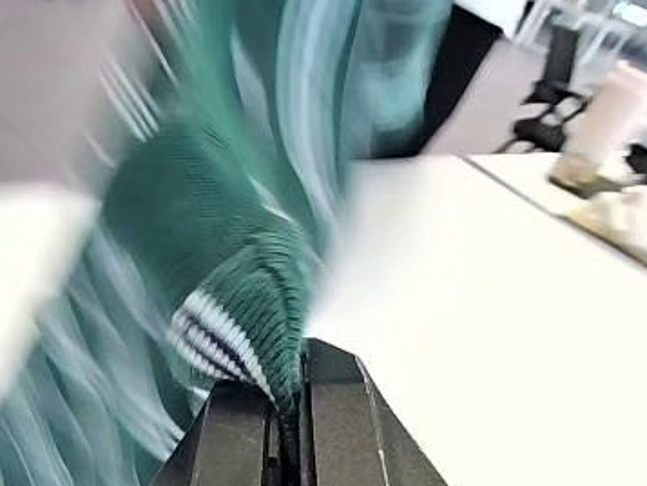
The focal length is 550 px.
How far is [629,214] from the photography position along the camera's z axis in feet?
3.42

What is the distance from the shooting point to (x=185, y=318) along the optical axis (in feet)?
0.28

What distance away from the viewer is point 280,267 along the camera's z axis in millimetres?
89

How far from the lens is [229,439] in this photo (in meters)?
0.07

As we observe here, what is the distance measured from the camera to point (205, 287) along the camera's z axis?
0.292ft

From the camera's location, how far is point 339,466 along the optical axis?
0.202 ft

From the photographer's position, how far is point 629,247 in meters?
1.03

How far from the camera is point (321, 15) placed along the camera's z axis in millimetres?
128

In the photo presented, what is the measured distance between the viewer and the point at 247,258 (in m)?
0.09
